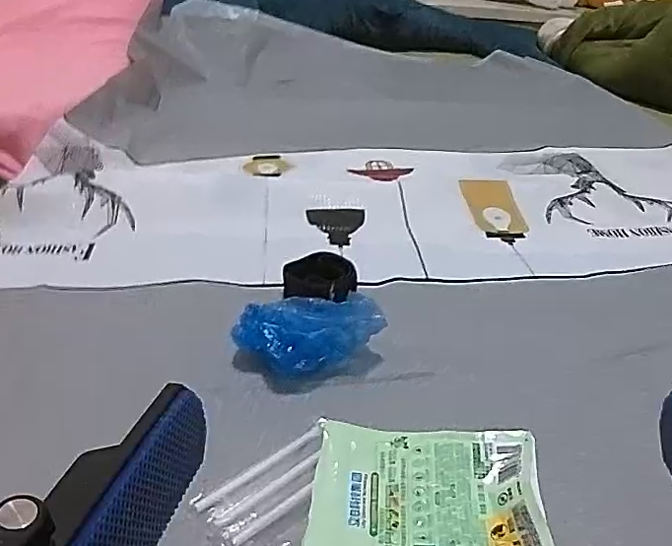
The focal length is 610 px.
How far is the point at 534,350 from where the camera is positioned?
0.412 metres

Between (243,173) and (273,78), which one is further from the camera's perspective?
(273,78)

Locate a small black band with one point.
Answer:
(319, 276)

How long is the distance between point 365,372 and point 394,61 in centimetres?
88.7

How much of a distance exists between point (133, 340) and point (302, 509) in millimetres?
190

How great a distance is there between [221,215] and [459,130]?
0.414 m

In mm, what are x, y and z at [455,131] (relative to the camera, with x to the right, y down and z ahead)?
(167, -200, 828)

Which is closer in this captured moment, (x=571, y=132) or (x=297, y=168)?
(x=297, y=168)

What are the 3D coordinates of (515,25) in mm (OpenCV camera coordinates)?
(426, -602, 1338)

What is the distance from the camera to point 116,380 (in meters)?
0.383

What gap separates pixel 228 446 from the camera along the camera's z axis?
33.6 cm

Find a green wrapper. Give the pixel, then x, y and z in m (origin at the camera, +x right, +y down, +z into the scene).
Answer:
(429, 503), at (0.045, 0.120, 0.297)

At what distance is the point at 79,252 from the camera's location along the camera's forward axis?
525 mm

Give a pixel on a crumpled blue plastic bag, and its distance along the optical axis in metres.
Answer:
[308, 334], 0.377 metres

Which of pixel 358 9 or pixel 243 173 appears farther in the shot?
pixel 358 9

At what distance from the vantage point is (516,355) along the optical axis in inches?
16.02

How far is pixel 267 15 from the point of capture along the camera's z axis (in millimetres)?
1116

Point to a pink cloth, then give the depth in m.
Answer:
[26,70], 0.803 m

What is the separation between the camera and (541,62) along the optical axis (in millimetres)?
1175

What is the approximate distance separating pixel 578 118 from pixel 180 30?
724mm

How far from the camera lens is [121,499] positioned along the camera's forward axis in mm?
86
